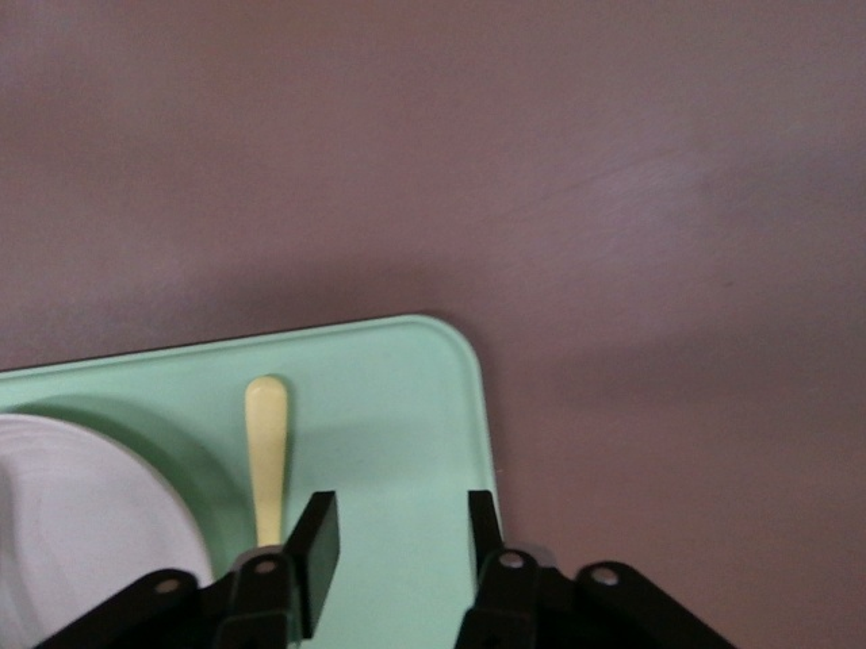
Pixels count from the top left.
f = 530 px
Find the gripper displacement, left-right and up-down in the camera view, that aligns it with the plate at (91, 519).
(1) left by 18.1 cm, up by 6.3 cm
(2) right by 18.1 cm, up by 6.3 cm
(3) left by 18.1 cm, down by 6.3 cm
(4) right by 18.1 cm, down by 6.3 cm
3

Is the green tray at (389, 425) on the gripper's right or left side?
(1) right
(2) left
2

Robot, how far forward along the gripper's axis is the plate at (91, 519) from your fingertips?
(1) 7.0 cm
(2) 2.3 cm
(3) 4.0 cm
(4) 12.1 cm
4

